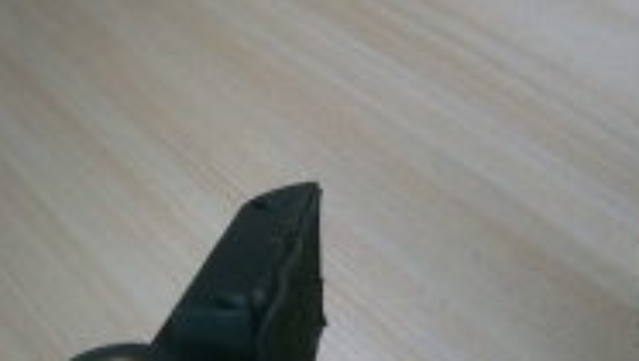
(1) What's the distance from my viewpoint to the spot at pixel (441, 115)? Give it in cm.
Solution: 20.2cm
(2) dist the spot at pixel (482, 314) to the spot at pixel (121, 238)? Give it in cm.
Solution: 11.8cm
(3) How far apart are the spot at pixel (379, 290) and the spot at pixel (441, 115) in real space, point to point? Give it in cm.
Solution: 5.0cm
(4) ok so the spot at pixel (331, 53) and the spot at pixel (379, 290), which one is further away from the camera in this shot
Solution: the spot at pixel (331, 53)
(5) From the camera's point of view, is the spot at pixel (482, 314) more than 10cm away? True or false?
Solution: true
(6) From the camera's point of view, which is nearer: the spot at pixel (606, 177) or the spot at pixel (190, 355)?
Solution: the spot at pixel (190, 355)
